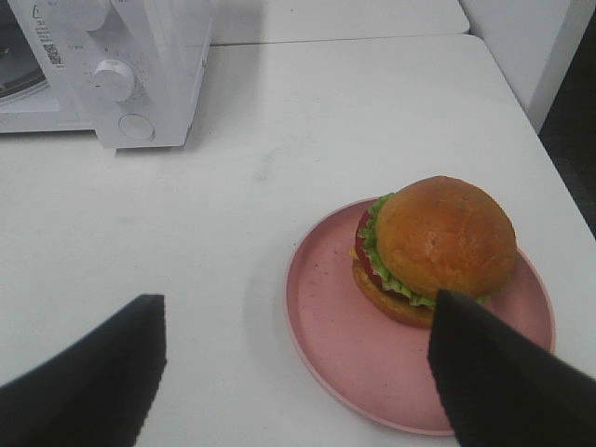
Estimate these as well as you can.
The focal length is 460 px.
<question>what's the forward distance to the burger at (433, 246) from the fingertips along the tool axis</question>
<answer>18.9 cm</answer>
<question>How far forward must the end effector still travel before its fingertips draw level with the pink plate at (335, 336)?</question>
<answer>21.2 cm</answer>
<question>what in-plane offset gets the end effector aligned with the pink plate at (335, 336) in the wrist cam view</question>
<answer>right: 3.5 cm; down: 16.1 cm</answer>
